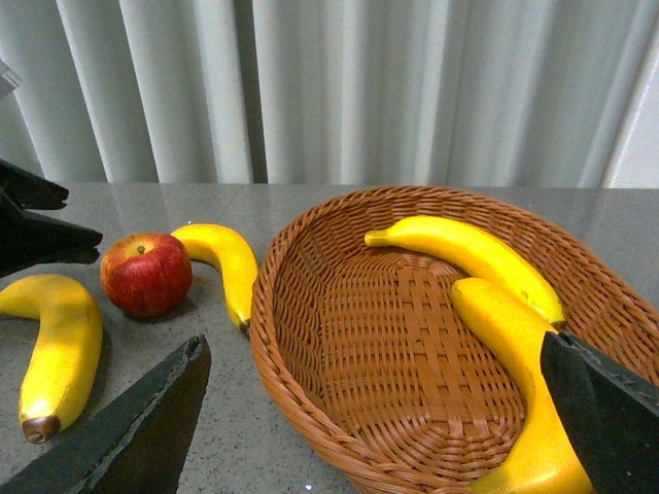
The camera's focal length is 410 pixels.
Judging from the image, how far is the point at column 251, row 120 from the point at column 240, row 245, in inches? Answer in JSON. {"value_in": 11.4}
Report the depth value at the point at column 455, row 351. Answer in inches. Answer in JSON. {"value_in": 12.0}
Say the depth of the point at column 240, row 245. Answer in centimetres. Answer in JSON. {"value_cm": 39.6}
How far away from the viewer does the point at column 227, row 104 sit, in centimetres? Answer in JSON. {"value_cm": 58.9}
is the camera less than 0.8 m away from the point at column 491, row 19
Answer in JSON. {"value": true}
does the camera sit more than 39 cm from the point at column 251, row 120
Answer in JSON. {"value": true}
